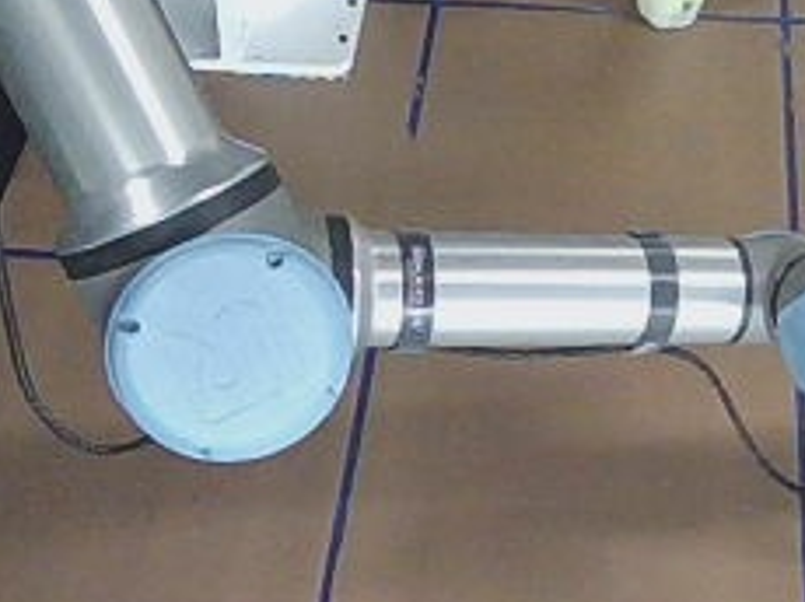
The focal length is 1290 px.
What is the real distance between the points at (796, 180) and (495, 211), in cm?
31.3
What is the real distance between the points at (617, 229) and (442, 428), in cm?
28.3
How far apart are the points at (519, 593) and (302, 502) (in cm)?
20.7
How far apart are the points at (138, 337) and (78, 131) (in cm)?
10.1
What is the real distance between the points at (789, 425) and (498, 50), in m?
0.557
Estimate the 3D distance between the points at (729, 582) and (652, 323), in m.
0.319
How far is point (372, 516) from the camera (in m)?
1.110
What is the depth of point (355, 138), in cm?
136.0
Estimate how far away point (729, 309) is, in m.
0.865
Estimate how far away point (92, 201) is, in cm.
61.7
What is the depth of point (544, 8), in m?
1.480
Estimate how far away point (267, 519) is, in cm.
110.9
